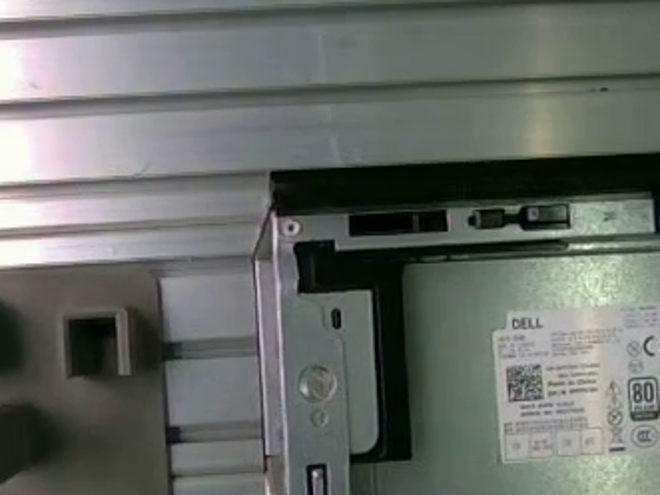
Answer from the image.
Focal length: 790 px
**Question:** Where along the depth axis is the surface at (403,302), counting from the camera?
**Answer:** Around 21.5 centimeters.

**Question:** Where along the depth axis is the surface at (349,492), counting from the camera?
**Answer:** Around 20.4 centimeters.

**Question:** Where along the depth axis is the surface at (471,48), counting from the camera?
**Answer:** Around 40.0 centimeters.

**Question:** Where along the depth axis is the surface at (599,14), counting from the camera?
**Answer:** Around 41.0 centimeters.

